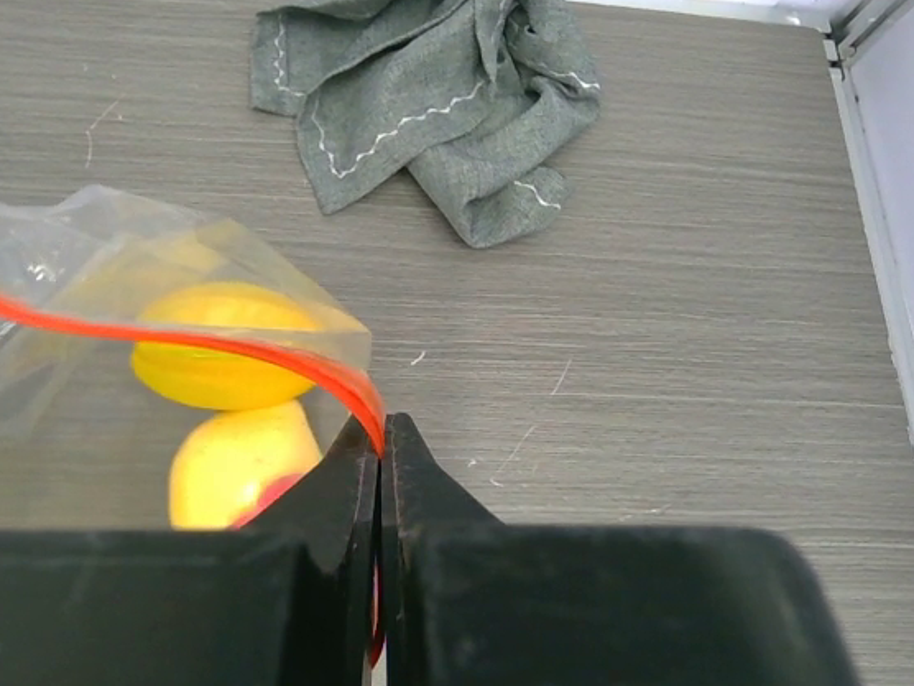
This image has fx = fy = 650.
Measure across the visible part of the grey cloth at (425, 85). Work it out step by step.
Real span: about 24.6 cm
Opposite edges: (252, 45), (588, 123)
Span in pixels = sqrt((588 - 252)^2 + (123 - 45)^2) = 345 px
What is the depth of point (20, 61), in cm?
44.8
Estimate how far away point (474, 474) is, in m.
0.386
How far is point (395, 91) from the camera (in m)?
0.416
